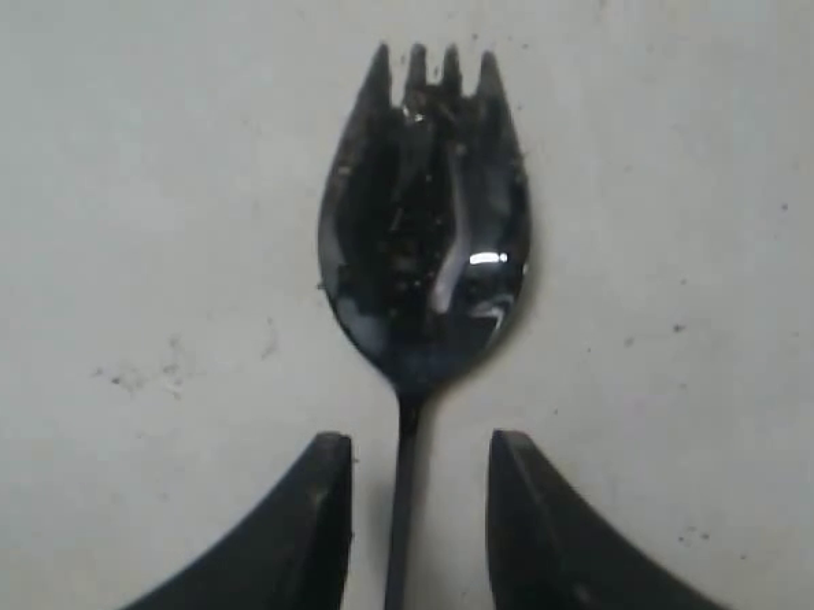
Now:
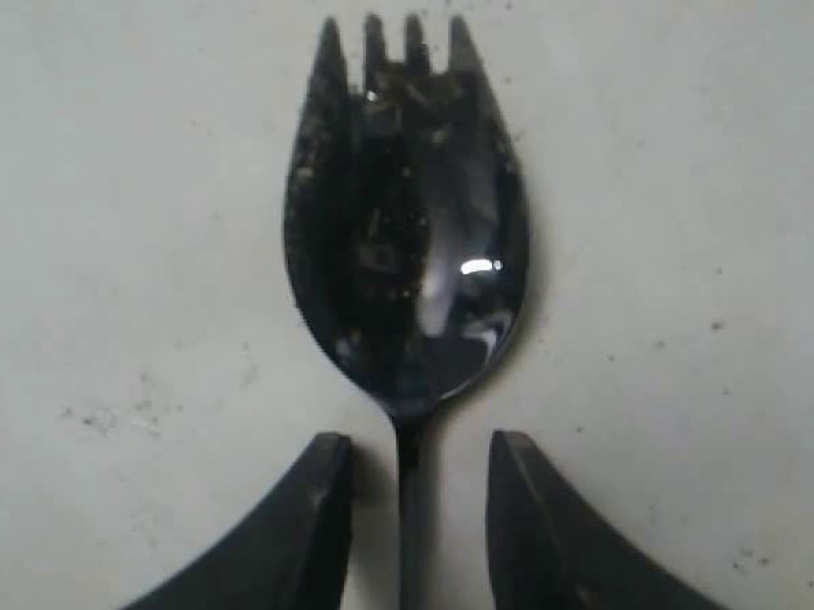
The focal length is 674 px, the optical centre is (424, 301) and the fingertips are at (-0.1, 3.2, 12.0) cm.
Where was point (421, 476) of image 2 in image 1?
[417, 444]
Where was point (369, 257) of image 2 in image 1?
[389, 249]
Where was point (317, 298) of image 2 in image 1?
[341, 282]
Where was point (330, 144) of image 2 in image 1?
[368, 149]
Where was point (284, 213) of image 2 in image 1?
[321, 205]
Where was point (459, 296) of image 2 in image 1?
[468, 283]
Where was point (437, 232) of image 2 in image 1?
[450, 230]
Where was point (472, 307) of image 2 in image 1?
[478, 291]
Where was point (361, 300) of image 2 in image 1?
[379, 288]
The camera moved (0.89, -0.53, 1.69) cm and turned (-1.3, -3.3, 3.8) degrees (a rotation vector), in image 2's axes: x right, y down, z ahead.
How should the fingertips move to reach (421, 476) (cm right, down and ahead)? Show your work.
Same point in image 1: (417, 444)
Lens distortion: small
Corrected for the turn = (417, 444) rotated by (1.3, 3.3, -3.8) degrees = (465, 427)
Parallax in y = 427 - 476 = -49 px
Pixels from centre = 427 - 301 = 126 px
Depth = (focal length * move down - pixels from centre * move ahead) / parallax = (674 * (-0.53) - 126 * 1.69) / (-49) = (-357.22 - 212.94) / (-49) = -570.16 / (-49) = 11.6 cm
Right of the camera = (x - centre x) * depth / focal length = (421 - 424) * 11.6 / 674 = -0.1 cm
Down from the camera = (y - centre y) * depth / focal length = (476 - 301) * 11.6 / 674 = 3.0 cm
Offset = (right, down, depth) - fingertips = (-0.1, 3.0, 11.6) - (-0.1, 3.2, 12.0) = (0.0, -0.2, -0.4) cm
Between the fingers? yes
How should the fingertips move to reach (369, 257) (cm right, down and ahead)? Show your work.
Same point in image 1: (389, 249)
Lens distortion: small
Corrected for the turn = (389, 249) rotated by (1.3, 3.3, -3.8) degrees = (424, 235)
Parallax in x = 424 - 369 = 55 px
Pixels from centre = 424 - 424 = 0 px
Depth = (focal length * move right - pixels from centre * move ahead) / parallax = (674 * 0.89 - 0 * 1.69) / 55 = (599.86 - 0) / 55 = 599.86 / 55 = 10.9 cm
Right of the camera = (x - centre x) * depth / focal length = (369 - 424) * 10.9 / 674 = -0.9 cm
Down from the camera = (y - centre y) * depth / focal length = (257 - 301) * 10.9 / 674 = -0.7 cm
Offset = (right, down, depth) - fingertips = (-0.9, -0.7, 10.9) - (-0.1, 3.2, 12.0) = (-0.8, -3.9, -1.1) cm
Between the fingers? no
